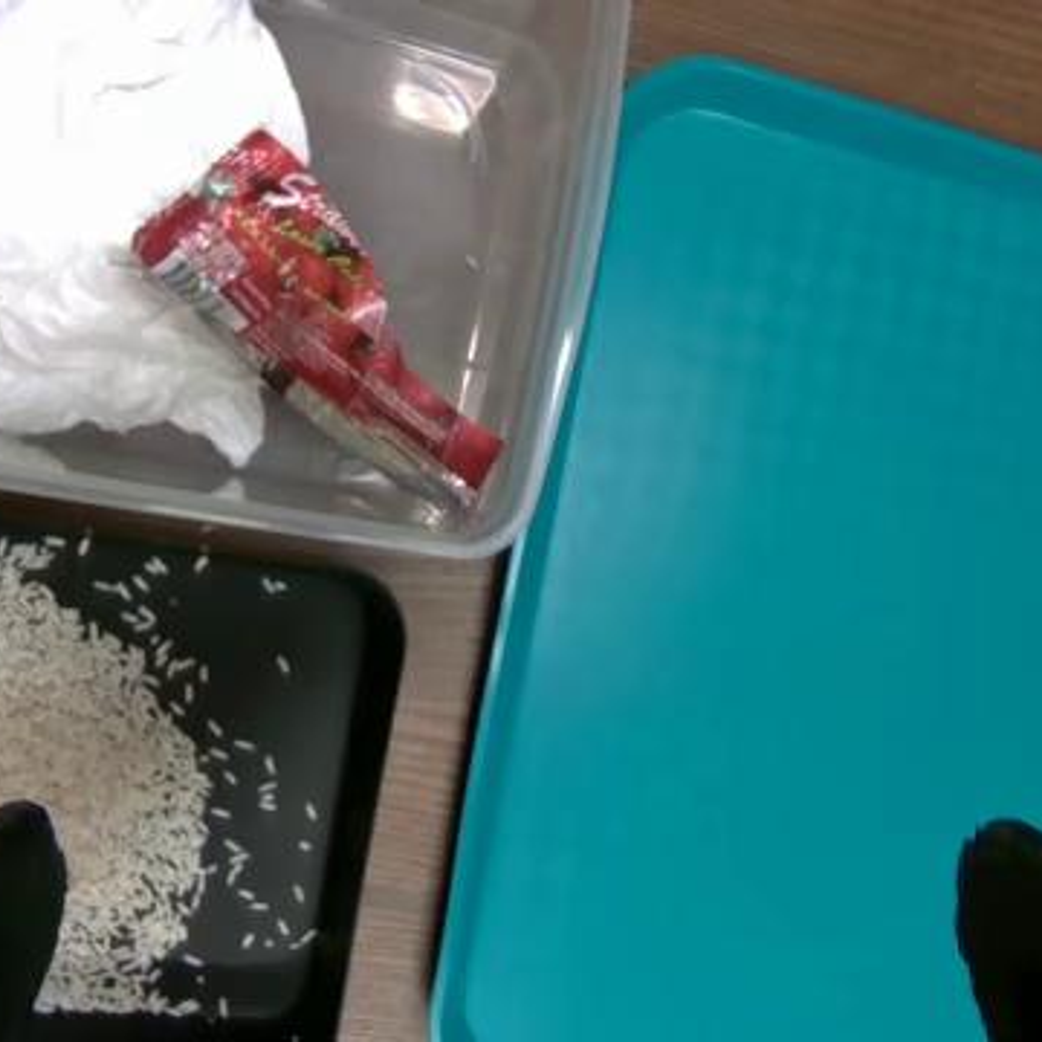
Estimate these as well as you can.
<question>Say which is nearer to the lens: the black tray or the red-and-white wrapper. Use a full sentence.</question>
<answer>Of the black tray and the red-and-white wrapper, the shallower in depth is the red-and-white wrapper.</answer>
<question>What's the 3D distance the red-and-white wrapper near [253, 247] to the black tray near [253, 612]? Use a full sentence.</question>
<answer>The distance separating the red-and-white wrapper near [253, 247] and the black tray near [253, 612] is roughly 13cm.</answer>
<question>The red-and-white wrapper: how wide? Use a full sentence.</question>
<answer>The real-world width of the red-and-white wrapper is close to 5cm.</answer>
